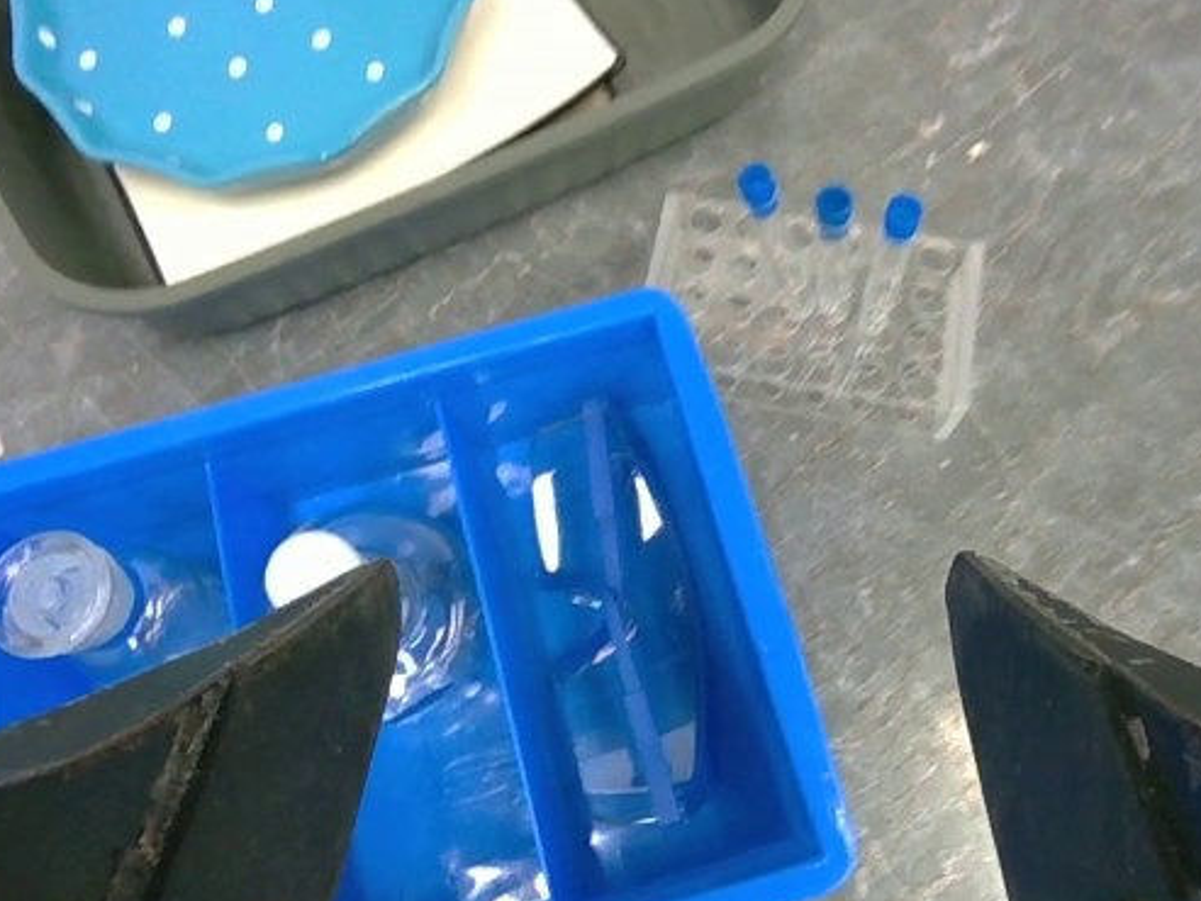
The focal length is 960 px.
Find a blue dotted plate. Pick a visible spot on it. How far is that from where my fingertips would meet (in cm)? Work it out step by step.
Where the fingertips would meet: at (673, 583), depth ~ 14.9 cm
Blue dotted plate: at (222, 28), depth ~ 40.5 cm
Forward = object depth - fingertip depth = 40.5 - 14.9 = 25.6 cm
Right of the fingertips ~ -19.6 cm
Down from the fingertips ~ -20.5 cm
Total distance = sqrt(forward**2 + right**2 + down**2) = sqrt(25.6**2 + (-19.6)**2 + (-20.5)**2) = 38.2 cm
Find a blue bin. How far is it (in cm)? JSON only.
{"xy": [500, 880], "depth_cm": 34.4}
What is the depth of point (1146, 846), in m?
0.086
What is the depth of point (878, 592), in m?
0.378
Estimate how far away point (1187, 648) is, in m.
0.369
